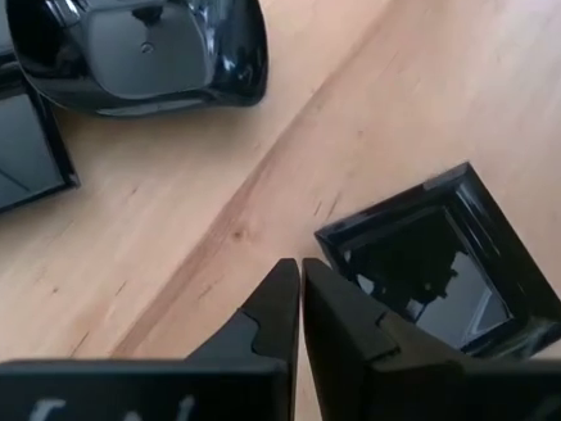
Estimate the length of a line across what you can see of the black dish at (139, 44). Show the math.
Physical span ≈ 8.5 cm
Edge pixels: (14, 44), (266, 44)
Span in pixels = 266 − 14 = 252 px
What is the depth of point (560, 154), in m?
0.169
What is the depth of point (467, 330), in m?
0.138
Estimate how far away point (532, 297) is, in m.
0.135
